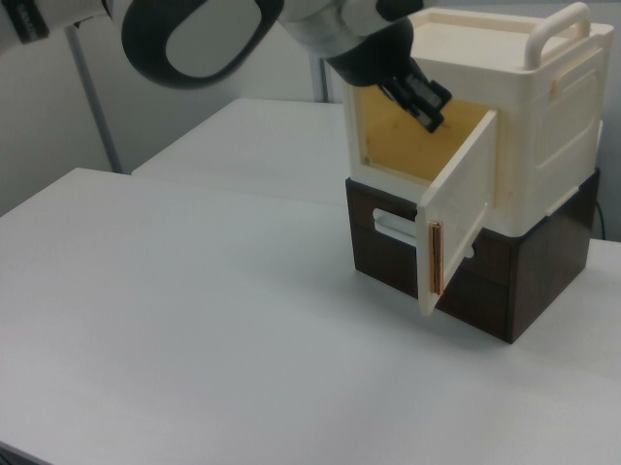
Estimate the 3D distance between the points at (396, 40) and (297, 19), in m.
0.091
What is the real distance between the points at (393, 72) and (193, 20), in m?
0.187
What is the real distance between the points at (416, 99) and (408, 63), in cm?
6.6
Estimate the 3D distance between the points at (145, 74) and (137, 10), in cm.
4.9
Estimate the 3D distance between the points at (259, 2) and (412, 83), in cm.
17.7
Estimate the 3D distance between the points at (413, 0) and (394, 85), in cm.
11.5
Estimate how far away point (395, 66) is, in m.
0.490
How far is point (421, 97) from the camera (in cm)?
51.7
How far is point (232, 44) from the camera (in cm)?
39.7
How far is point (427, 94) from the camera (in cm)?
51.0
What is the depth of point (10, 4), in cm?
43.9
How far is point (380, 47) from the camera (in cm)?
47.2
